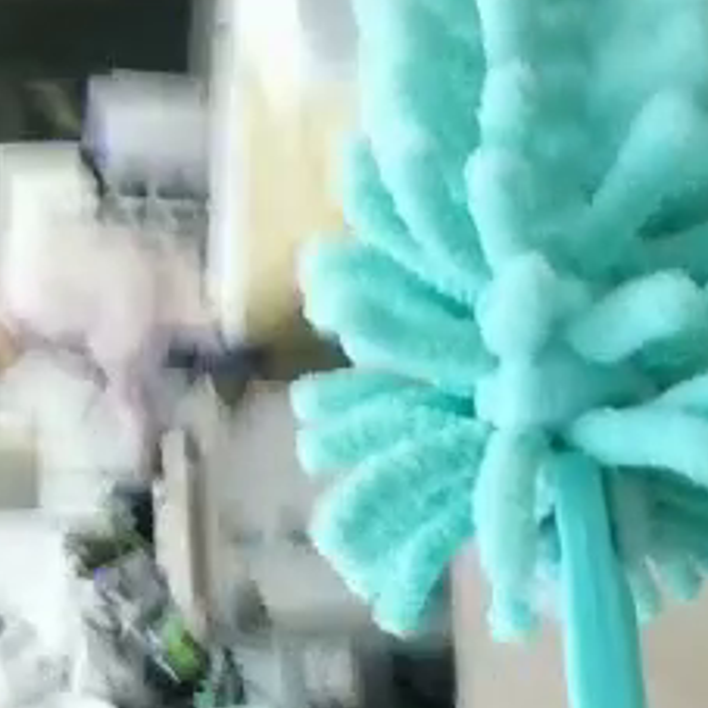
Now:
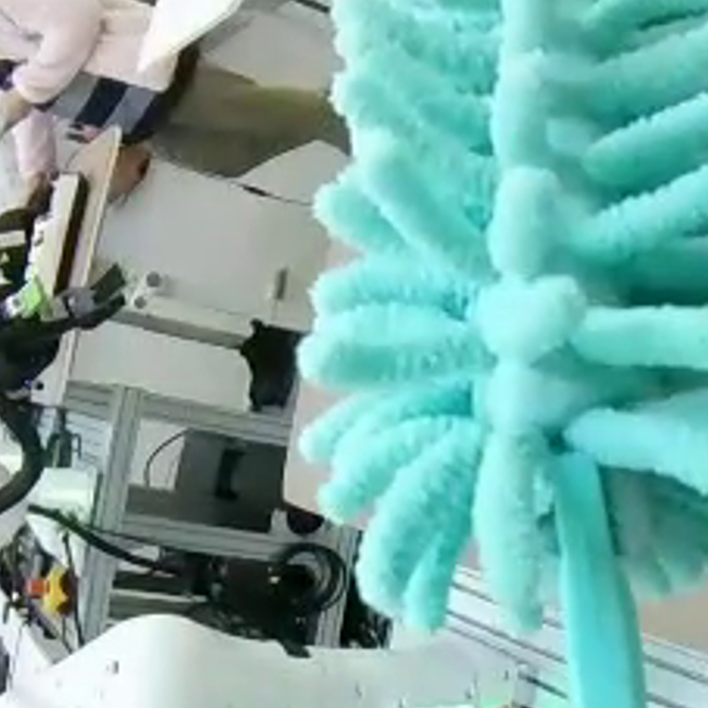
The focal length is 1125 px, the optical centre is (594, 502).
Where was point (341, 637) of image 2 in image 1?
out of view
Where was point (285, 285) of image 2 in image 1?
hidden
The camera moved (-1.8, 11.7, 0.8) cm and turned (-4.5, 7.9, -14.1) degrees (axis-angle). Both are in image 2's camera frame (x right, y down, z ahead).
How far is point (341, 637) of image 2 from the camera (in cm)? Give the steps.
Same point in image 1: out of view, so can't triangulate
Estimated depth ~ 271.1 cm
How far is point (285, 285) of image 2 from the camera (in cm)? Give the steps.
Same point in image 1: hidden, so can't triangulate
Estimated depth ~ 360.2 cm
